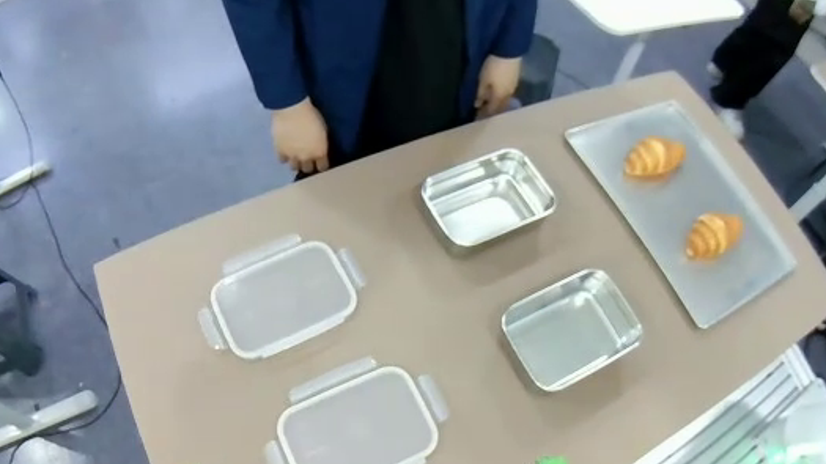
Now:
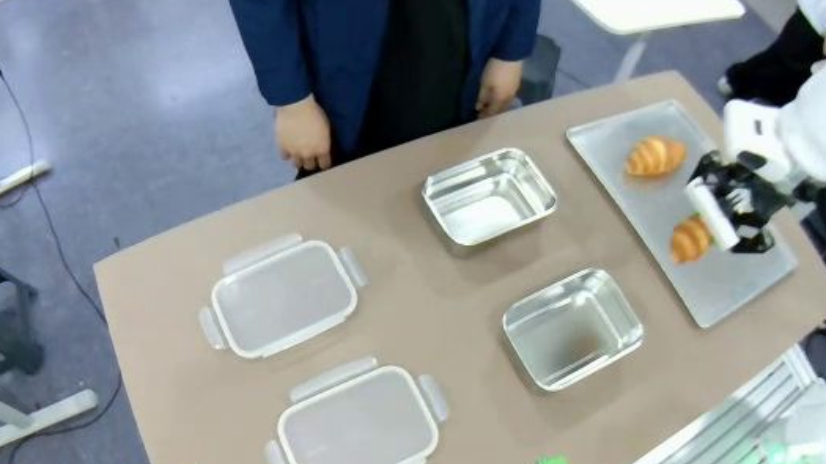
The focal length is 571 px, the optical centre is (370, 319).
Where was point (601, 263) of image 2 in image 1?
[600, 264]
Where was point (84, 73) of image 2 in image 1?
[83, 74]
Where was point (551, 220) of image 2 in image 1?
[550, 221]
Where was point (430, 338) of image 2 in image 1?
[429, 339]
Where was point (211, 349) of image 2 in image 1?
[210, 350]
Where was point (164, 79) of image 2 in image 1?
[163, 80]
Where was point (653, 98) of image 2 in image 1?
[652, 99]
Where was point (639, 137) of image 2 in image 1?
[638, 138]
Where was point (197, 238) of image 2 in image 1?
[197, 239]
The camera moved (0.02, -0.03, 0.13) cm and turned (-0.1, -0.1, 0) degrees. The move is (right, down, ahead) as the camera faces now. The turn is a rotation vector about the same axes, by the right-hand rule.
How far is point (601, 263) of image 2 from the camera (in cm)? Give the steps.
Match in image 1: (600, 264)
Lens distortion: too large to triangulate
Depth by eye ≈ 82.4 cm
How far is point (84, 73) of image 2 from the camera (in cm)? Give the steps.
Match in image 1: (83, 74)
Lens distortion: too large to triangulate
Depth by eye ≈ 215.3 cm
